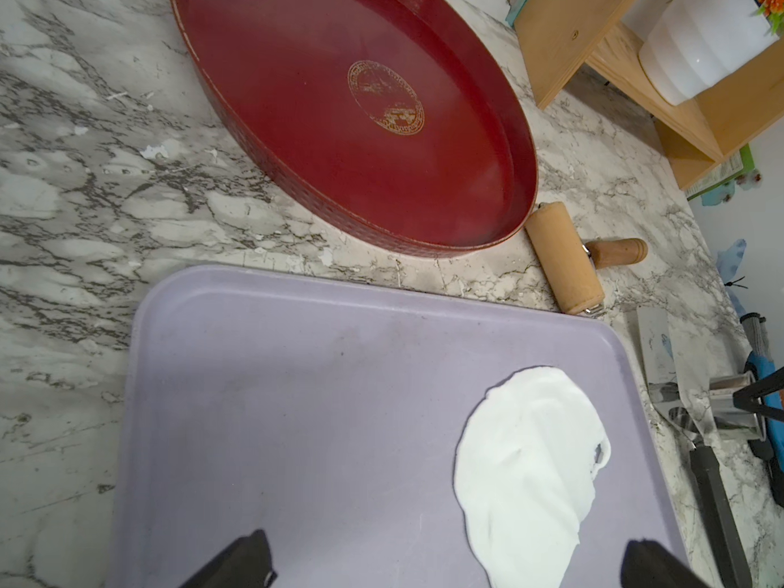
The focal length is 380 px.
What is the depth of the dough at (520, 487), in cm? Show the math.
Real size ~ 16.2 cm
Edge pixels: (488, 577), (562, 371)
Size in pixels = sqrt((562 - 488)**2 + (577 - 371)**2) = 219 px
Distance from the camera = focal length * real size / size in pixels = 380 * 16.2 / 219 = 28.1 cm
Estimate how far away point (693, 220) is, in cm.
66.9
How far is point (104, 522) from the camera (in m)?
0.150
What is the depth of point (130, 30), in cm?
22.3
